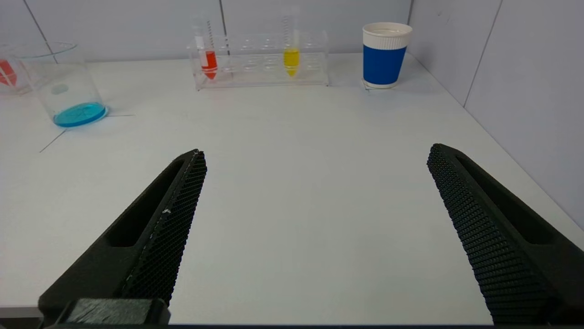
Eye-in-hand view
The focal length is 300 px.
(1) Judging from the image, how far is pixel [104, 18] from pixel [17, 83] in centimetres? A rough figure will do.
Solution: The distance is about 21 cm.
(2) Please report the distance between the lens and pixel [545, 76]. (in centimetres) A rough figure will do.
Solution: Approximately 30 cm.
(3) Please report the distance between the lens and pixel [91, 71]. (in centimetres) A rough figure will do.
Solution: Close to 63 cm.
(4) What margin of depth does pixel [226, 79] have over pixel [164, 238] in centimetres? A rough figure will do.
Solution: My estimate is 47 cm.
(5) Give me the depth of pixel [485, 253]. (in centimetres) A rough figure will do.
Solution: Close to 9 cm.
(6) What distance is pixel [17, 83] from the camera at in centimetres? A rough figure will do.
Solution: 54 cm, roughly.
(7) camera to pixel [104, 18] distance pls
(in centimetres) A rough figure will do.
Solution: Roughly 63 cm.
